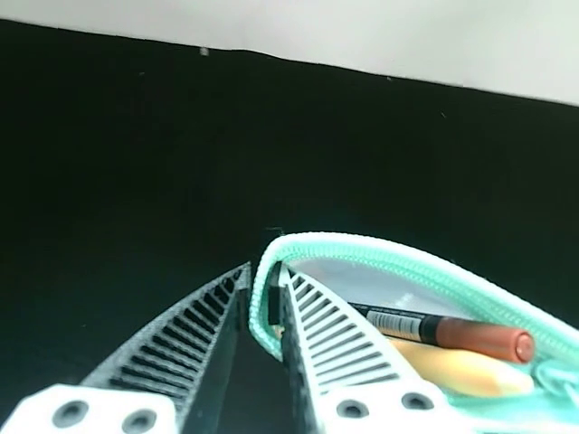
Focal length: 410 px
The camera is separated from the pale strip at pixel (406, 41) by 0.31 m.
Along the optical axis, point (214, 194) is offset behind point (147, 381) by 0.20 m.
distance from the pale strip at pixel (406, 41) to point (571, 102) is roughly 0.13 m
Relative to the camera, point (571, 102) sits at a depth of 0.31 m.
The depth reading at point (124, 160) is 0.29 m.
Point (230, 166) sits 0.29 m from the camera.
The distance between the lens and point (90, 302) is 0.27 m.
